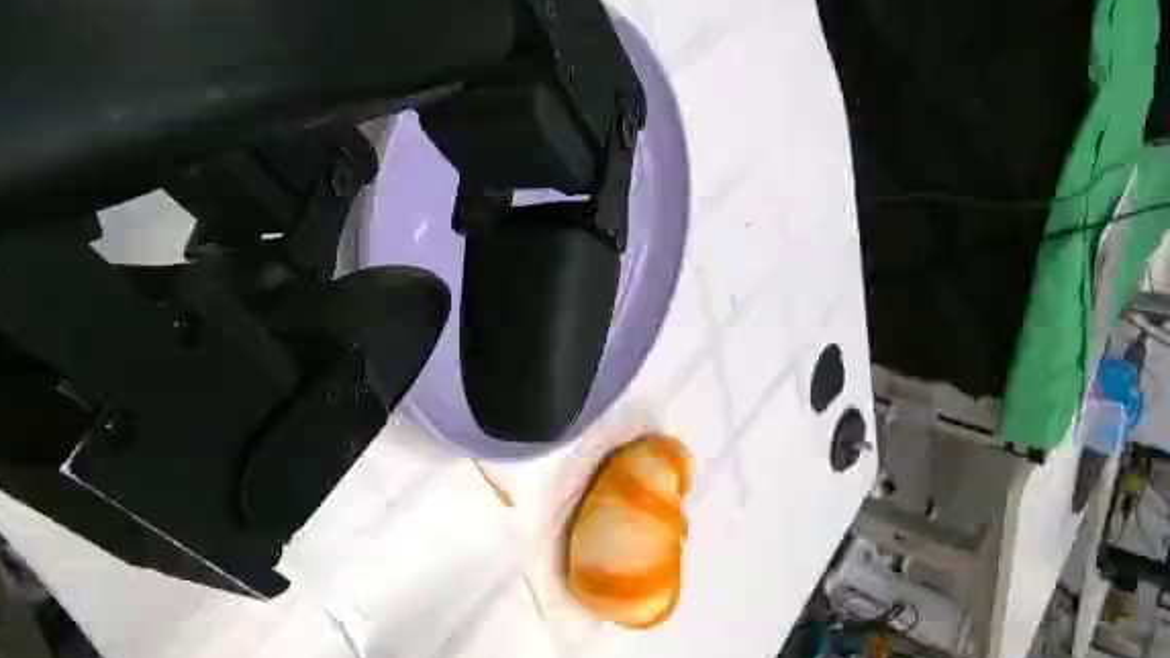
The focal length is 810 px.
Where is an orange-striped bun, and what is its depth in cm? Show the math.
Position in the image: (627, 530)
Edges: (619, 623), (633, 437)
Span in the image = √((633 - 619)² + (623 - 437)²) = 187 px
Physical span ≈ 9.5 cm
Depth = focal length · physical span / span in the image = 810 · 9.5 / 187 = 41.1 cm
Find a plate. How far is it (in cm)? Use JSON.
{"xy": [658, 209], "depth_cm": 40.5}
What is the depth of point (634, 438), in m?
0.45
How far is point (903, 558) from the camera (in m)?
2.07
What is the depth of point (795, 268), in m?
0.56
